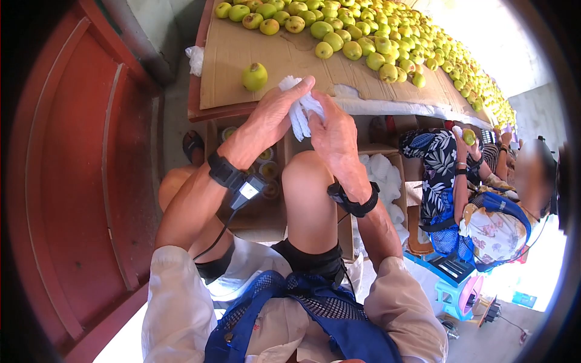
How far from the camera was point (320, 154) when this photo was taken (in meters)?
0.289

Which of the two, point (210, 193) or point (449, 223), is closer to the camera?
point (210, 193)

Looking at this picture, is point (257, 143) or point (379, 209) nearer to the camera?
point (257, 143)

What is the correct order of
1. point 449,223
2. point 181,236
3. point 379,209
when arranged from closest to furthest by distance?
point 181,236
point 379,209
point 449,223

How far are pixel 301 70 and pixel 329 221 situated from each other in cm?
39.3

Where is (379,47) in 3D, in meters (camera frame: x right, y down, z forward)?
(0.287, -0.446, 0.408)

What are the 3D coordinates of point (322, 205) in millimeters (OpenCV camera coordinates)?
(66, 36, 364)

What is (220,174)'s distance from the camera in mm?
262

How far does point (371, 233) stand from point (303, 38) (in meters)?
0.574

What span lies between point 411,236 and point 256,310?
2.537 feet

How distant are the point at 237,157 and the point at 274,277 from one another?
1.011 ft

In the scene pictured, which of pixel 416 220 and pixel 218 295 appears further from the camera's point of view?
pixel 416 220

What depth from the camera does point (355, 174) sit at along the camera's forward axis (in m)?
0.280

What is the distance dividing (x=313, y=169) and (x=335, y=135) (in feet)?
0.327

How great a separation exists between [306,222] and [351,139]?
0.625 feet

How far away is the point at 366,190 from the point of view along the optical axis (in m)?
0.294

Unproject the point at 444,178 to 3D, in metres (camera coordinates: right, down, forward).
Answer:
(0.571, -0.033, 0.503)

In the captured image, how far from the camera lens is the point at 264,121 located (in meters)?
0.260

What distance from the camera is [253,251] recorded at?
0.489 metres

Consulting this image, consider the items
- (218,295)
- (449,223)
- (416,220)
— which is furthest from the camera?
(416,220)

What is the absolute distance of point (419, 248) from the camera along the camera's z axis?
0.665 metres

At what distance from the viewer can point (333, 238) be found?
419 mm

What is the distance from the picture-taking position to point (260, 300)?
0.836 feet
